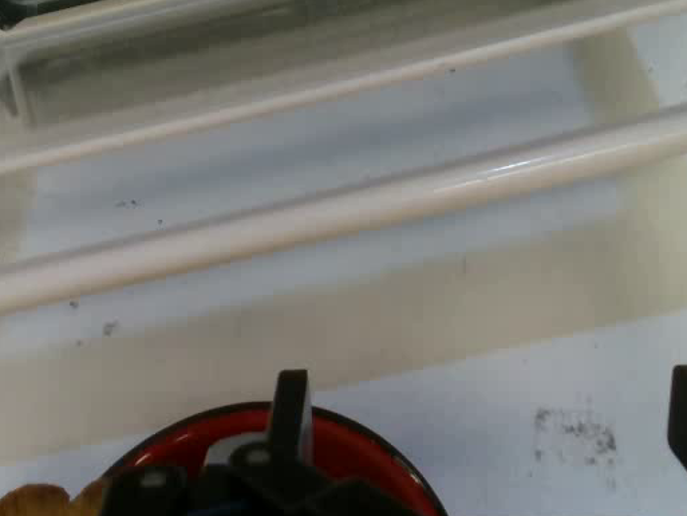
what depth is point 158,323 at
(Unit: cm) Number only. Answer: 42.3
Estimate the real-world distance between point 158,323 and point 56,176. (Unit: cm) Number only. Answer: 13.7
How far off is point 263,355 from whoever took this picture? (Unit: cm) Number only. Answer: 40.2
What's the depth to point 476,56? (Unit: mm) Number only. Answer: 266
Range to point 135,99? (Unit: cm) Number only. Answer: 52.8
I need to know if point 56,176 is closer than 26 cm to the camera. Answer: no
